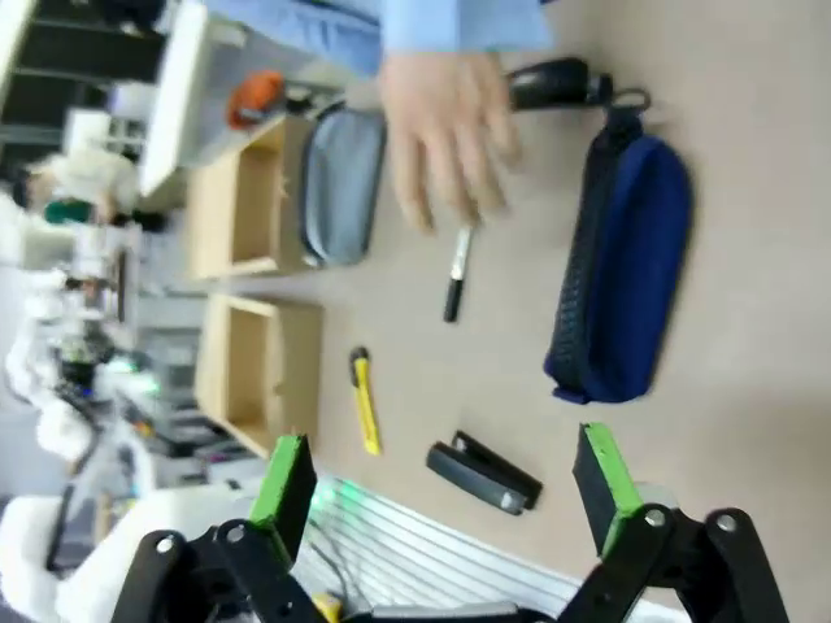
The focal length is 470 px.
Which is farther away in this picture, the navy pouch at column 636, row 204 or the grey pouch at column 347, row 139? Answer: the grey pouch
Next: overall length of the grey pouch at column 347, row 139. Answer: about 21.5cm
Measure the straight-line distance from the navy pouch at column 636, row 204 to the grey pouch at column 347, row 139. Answer: about 40.5cm
